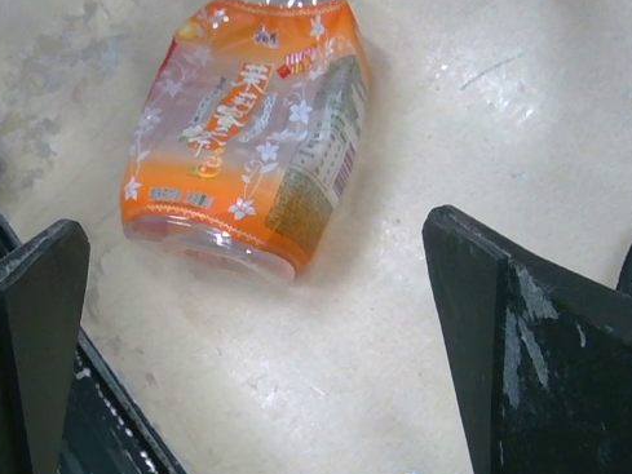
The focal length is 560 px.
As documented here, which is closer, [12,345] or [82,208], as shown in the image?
[12,345]

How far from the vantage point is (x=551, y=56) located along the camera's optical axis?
396mm

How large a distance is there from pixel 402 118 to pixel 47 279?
1.093ft

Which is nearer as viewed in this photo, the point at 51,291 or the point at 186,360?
the point at 51,291

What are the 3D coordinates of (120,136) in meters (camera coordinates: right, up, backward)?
(-0.170, 0.087, -0.474)

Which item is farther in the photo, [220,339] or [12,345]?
[220,339]

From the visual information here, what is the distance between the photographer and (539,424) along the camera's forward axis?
89 millimetres

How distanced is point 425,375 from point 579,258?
10.3 cm

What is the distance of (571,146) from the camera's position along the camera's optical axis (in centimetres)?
35.7

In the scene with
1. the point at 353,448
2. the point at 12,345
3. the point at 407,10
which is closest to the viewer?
the point at 12,345

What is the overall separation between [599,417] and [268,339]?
0.942 ft

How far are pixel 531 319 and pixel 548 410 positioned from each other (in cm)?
1.4

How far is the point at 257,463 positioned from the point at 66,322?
0.708 ft

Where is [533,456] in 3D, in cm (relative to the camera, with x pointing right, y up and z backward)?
(3.4, -3.5, -9.2)

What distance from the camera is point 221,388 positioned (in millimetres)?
342

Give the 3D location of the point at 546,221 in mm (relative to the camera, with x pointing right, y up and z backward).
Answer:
(128, 8, -335)

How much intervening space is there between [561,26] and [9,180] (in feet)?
1.49

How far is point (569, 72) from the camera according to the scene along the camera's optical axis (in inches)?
15.17

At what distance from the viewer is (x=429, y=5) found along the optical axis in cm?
42.4

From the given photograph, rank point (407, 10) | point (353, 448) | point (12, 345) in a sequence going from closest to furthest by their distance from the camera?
point (12, 345) → point (353, 448) → point (407, 10)

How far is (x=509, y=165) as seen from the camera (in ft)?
1.19

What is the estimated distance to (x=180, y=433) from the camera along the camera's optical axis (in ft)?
1.09

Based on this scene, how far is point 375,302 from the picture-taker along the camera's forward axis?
34.1 cm
